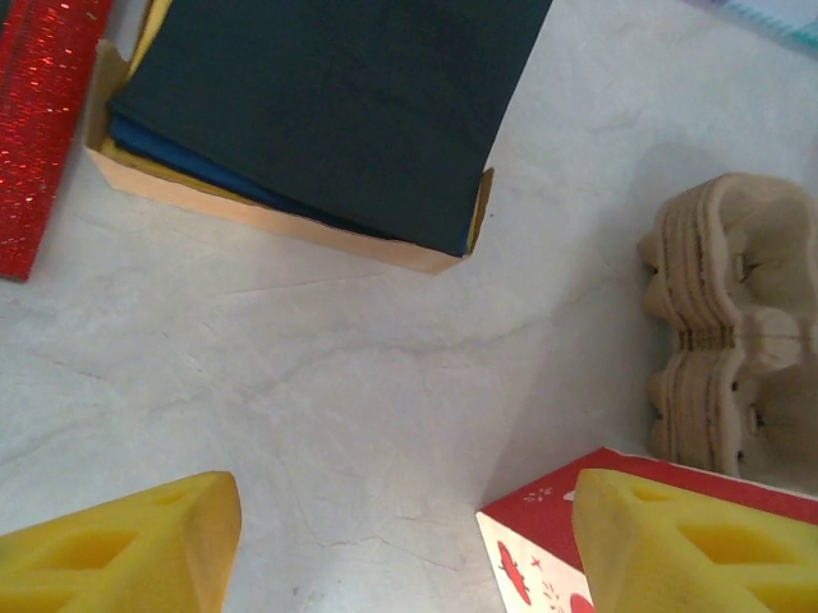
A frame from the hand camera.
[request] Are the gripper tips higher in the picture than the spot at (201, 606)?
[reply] Yes
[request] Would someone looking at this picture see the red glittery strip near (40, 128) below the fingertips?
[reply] No
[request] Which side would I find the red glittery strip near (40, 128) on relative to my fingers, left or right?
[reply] Left
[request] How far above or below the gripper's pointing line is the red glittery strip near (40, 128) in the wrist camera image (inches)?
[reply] Up: 1.7 in
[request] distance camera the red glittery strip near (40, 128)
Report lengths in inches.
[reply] Around 9.9 in
